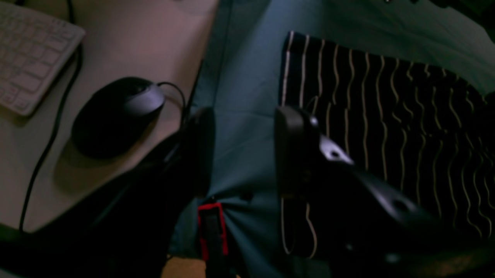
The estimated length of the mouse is 103 mm.
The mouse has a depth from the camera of 218 mm.
